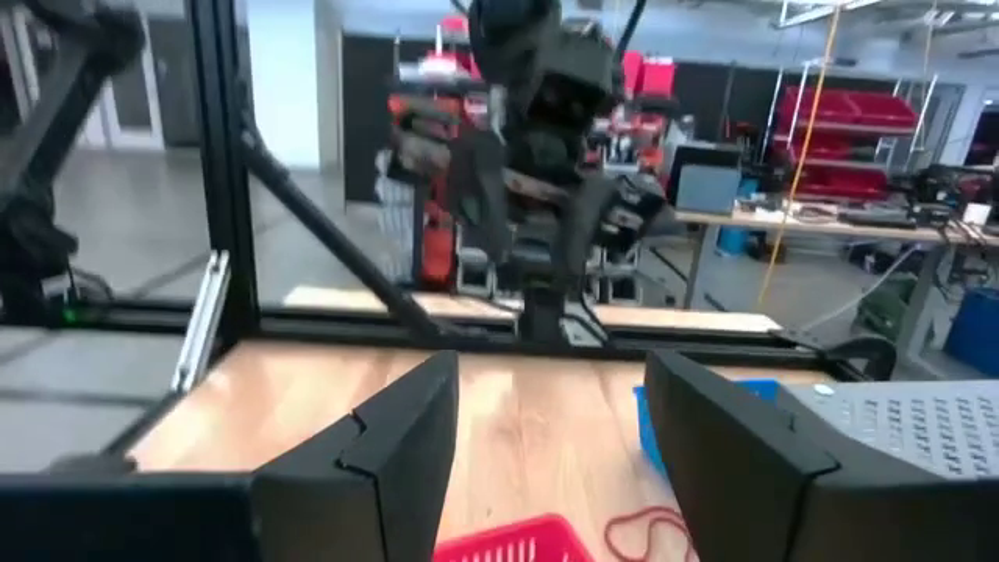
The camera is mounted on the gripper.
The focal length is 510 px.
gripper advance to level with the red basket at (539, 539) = 0.125 m
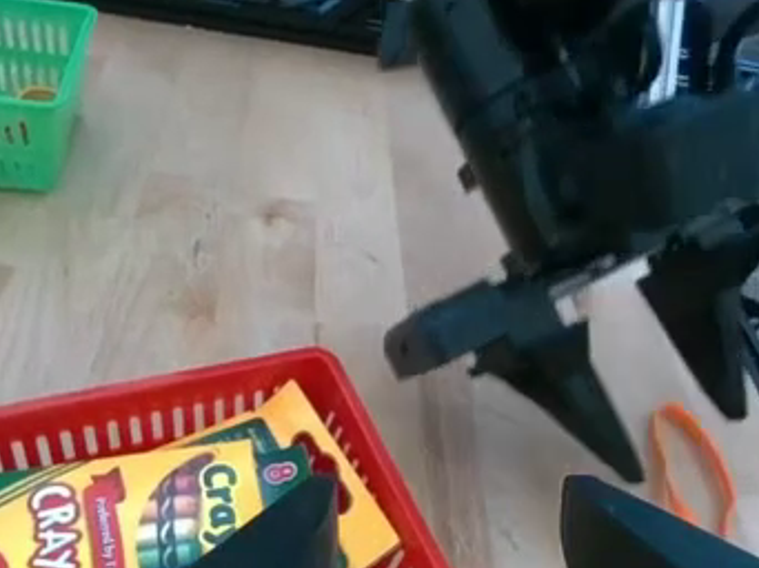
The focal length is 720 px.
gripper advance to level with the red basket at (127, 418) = 0.114 m
